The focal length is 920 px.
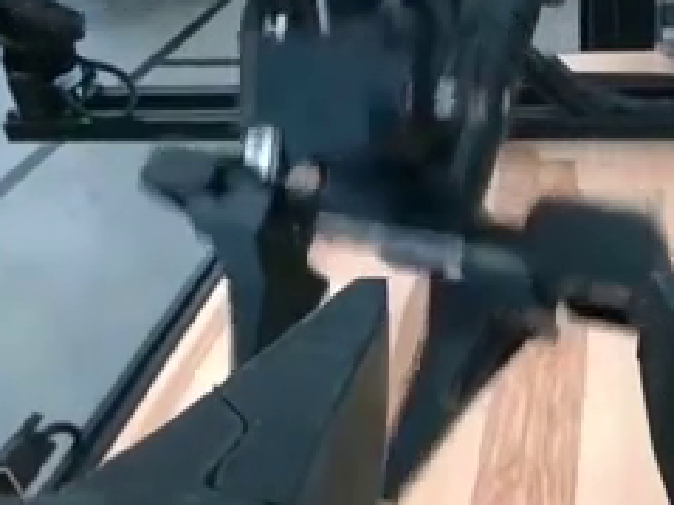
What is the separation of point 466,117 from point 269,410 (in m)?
0.204

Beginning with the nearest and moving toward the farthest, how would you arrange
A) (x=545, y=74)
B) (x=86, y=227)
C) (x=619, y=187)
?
(x=619, y=187) < (x=545, y=74) < (x=86, y=227)

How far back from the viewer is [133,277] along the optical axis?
7.182 feet

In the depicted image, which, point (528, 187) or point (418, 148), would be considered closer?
point (418, 148)

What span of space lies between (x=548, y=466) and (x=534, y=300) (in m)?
0.182

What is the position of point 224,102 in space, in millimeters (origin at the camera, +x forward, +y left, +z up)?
(802, 97, 131)

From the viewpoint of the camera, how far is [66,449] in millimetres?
474

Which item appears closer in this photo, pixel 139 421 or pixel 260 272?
pixel 260 272

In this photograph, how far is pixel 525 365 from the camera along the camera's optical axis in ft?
1.580

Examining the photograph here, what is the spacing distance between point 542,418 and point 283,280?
0.642 ft

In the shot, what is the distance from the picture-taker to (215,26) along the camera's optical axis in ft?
11.438

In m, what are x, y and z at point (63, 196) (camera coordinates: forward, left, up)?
(2.587, 0.742, 0.160)

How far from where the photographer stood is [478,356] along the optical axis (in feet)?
0.925

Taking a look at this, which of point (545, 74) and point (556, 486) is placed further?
point (545, 74)

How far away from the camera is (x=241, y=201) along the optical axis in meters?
0.301

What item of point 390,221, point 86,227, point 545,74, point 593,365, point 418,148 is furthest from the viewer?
point 86,227

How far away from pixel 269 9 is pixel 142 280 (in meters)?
1.964

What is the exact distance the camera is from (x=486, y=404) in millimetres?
462

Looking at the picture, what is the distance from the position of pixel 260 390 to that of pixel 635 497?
362 millimetres

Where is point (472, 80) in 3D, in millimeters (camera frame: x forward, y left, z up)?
(267, -41, 51)

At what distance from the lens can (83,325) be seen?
2.052 meters

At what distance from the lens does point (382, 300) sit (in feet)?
0.322

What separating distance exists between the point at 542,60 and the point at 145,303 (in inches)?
60.77
